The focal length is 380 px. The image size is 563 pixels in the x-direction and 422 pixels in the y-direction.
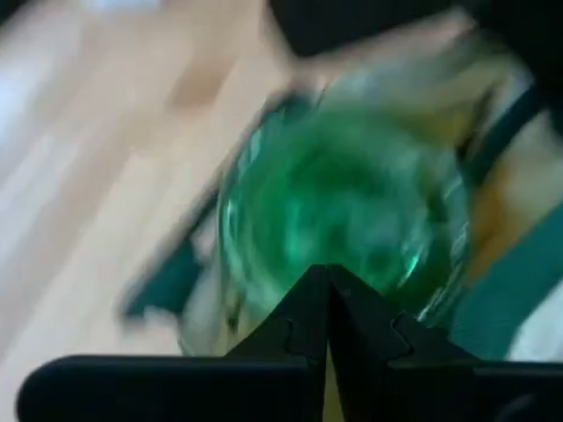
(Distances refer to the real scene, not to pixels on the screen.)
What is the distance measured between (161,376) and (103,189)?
1.092 ft

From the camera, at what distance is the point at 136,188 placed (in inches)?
13.12

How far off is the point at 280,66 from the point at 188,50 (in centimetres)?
10.8

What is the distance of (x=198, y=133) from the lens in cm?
36.5

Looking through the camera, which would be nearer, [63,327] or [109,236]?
[63,327]

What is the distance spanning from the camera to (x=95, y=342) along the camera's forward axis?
0.27 metres

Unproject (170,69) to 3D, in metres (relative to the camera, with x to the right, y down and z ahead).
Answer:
(-0.120, -0.153, 0.413)

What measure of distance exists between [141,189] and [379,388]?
309 mm

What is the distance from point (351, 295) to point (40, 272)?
11.59 inches

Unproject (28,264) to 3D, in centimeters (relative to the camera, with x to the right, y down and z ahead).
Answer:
(-19.8, 4.2, 29.8)

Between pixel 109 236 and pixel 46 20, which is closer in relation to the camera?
pixel 109 236

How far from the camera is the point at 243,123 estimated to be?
370 mm

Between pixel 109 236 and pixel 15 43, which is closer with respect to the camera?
pixel 109 236

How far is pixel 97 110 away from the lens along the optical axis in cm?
38.3

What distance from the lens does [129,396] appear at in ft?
0.12

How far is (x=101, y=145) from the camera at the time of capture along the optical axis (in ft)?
1.18

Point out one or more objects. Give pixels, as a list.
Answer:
- translucent green spray bottle (344,201)

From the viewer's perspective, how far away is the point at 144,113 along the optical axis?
0.38 meters
